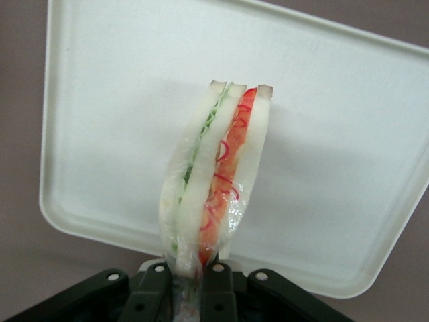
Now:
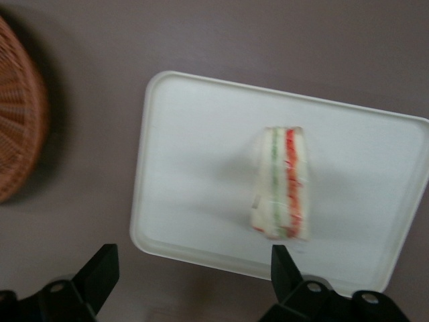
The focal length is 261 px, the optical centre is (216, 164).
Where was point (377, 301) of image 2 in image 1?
on the gripper
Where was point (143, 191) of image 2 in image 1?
[54, 146]
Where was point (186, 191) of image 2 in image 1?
[116, 149]
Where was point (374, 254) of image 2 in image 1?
[362, 244]
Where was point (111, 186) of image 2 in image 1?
[8, 137]
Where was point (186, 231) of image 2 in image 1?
[116, 205]
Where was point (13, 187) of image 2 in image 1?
out of view
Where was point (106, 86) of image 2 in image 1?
out of view
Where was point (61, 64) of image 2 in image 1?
out of view
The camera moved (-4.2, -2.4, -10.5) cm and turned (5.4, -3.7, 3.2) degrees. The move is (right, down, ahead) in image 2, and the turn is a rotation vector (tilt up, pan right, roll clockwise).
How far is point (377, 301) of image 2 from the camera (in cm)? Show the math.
Match in image 1: it moves with the camera, so can't triangulate
Depth by eye ~ 9.2 cm
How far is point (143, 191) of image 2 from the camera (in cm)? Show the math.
Match in image 1: (54, 146)
Lens distortion: small
With the camera's turn undone = (54, 146) rotated by (-5.4, 3.7, -3.2) degrees = (76, 179)
Shift in x = 76 - 143 = -67 px
Pixels from centre = 76 - 216 = -140 px
Depth = (focal length * move right - pixels from centre * move ahead) / shift = (261 * (-4.2) - (-140) * (-10.5)) / (-67) = (-1096.2 - 1470) / (-67) = -2566.2 / (-67) = 38.3 cm
